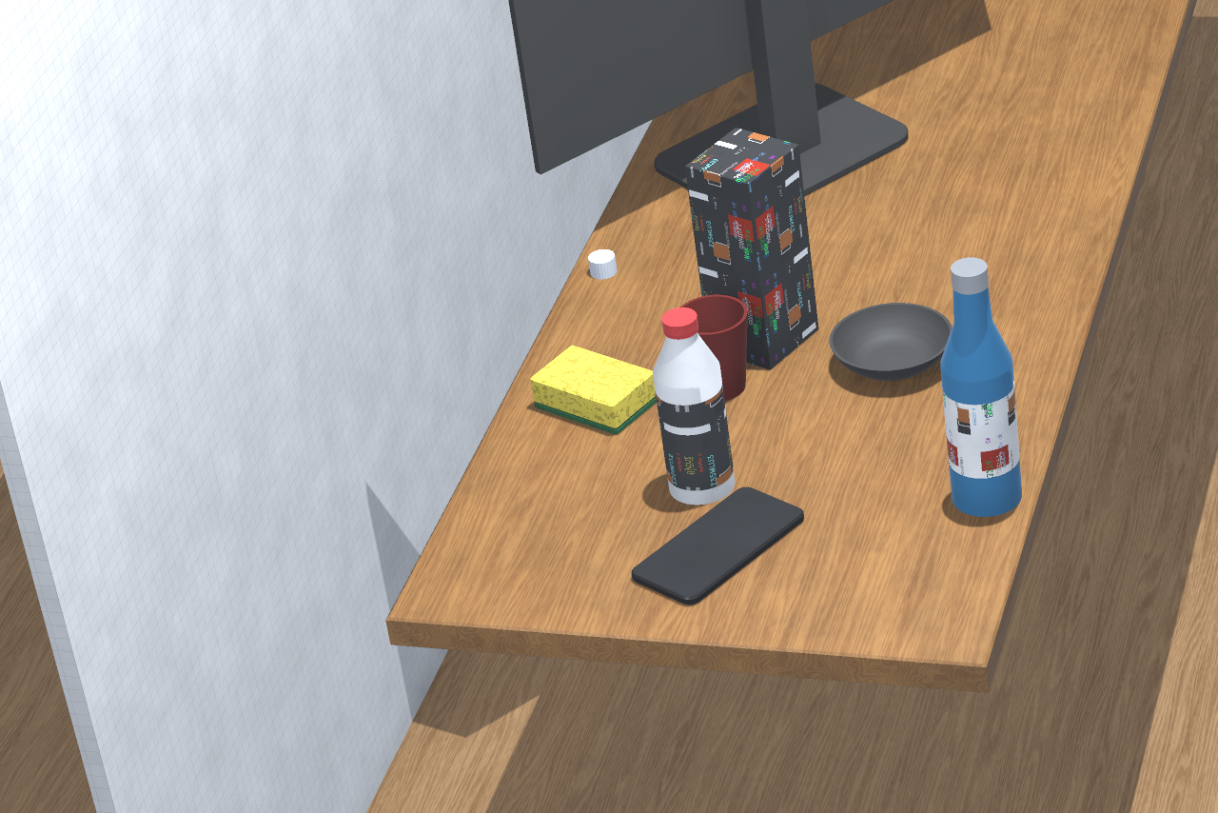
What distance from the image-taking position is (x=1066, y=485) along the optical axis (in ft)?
13.31

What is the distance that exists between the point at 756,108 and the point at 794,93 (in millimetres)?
132

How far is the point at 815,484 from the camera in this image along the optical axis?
298.5cm

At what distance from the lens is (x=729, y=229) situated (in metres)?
3.08

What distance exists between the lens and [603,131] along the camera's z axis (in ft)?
10.84

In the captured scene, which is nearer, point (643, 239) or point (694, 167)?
point (694, 167)

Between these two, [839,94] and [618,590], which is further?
[839,94]

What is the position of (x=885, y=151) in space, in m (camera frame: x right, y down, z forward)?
(0.276, -0.255, 3.438)

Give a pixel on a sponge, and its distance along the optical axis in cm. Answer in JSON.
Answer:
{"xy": [594, 389], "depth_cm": 309.1}

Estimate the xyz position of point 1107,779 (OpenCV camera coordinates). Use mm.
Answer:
(524, 392, 3615)

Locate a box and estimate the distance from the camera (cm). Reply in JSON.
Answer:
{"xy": [756, 238], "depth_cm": 306.5}

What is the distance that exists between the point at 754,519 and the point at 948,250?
0.46 m

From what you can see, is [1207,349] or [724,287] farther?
[1207,349]

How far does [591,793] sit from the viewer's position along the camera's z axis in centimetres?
370.1

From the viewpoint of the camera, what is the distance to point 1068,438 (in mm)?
4137

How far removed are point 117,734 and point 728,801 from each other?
2.638ft

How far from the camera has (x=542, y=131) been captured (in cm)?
325.6

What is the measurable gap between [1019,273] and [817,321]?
0.662 ft

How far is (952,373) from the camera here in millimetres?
2846
